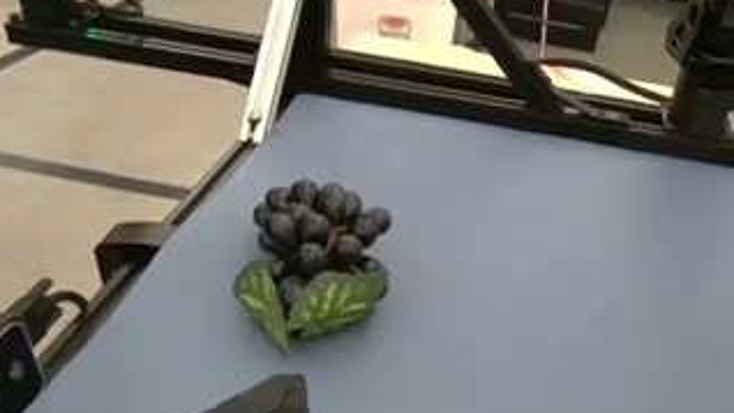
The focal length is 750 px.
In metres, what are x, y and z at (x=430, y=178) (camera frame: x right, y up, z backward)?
(0.050, 0.021, -0.576)

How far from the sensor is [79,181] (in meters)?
2.212

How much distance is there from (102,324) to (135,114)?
2.298 metres

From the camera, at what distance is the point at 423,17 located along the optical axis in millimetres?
2321

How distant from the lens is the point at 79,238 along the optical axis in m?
1.964

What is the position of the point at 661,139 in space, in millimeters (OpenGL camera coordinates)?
(260, 60, -636)

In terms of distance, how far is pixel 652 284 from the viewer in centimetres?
47.0

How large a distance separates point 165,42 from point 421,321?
436mm

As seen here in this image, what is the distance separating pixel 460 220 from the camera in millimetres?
525

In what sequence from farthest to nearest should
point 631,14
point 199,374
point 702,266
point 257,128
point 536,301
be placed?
1. point 631,14
2. point 257,128
3. point 702,266
4. point 536,301
5. point 199,374

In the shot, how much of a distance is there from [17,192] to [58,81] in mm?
761

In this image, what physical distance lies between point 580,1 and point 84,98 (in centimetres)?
213.5

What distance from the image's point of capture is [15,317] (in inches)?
13.60

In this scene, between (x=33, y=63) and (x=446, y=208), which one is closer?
(x=446, y=208)

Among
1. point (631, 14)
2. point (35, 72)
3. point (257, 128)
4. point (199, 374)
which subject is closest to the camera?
point (199, 374)

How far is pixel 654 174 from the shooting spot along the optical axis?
61.0 cm

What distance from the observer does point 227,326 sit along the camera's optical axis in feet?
1.368

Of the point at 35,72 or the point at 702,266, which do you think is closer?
the point at 702,266

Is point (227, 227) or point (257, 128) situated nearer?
point (227, 227)

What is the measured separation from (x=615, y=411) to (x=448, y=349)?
96mm

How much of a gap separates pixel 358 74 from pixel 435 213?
21.5cm

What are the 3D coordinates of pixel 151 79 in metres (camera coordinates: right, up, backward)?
(-0.752, 0.444, -2.849)

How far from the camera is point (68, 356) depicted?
39.7cm
